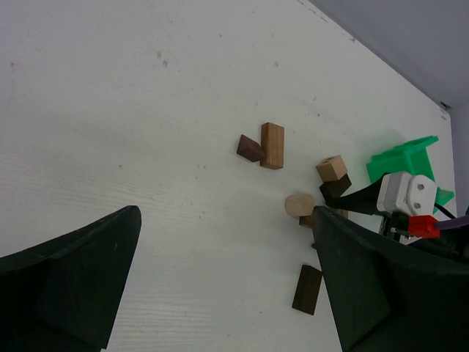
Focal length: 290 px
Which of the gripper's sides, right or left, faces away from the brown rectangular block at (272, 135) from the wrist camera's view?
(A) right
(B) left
(B)
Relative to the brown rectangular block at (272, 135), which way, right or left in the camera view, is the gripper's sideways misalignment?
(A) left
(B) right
(A)
